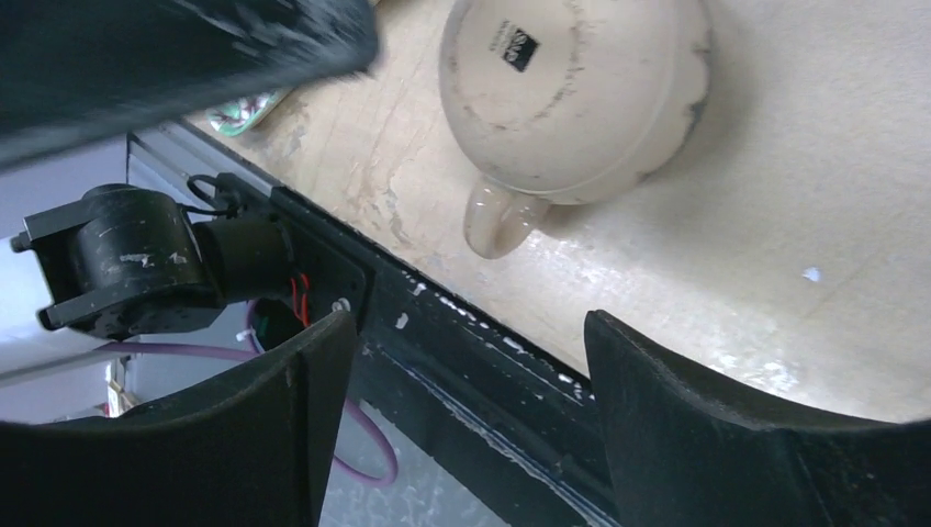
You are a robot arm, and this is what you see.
- Relative to my fingertips, how far to the side is the cream mug at <573, 77>? Answer in a sentence.
- The lateral shift required before the jaws line up with the cream mug at <573, 77> is 3.2 cm to the right.
- Forward gap along the gripper's axis between gripper tips and the cream mug at <573, 77>? Answer in a sentence.
- The cream mug at <573, 77> lies ahead of the gripper tips, along the gripper axis, by 5.4 cm.
